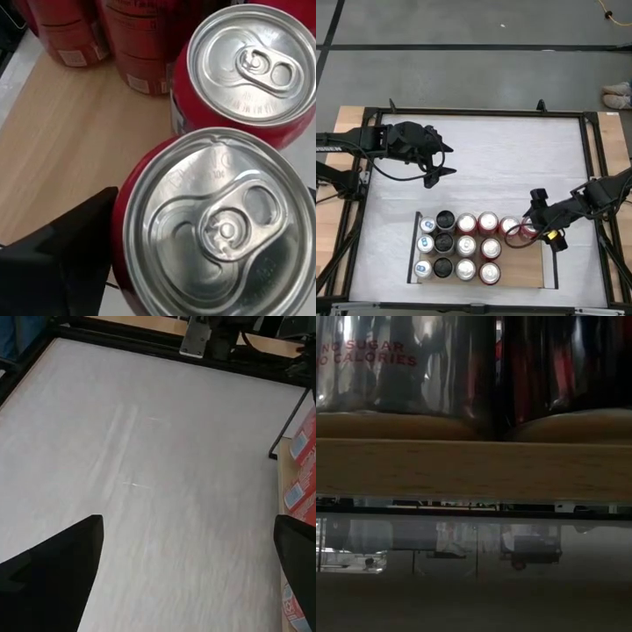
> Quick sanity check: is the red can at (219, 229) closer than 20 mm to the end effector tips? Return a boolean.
false
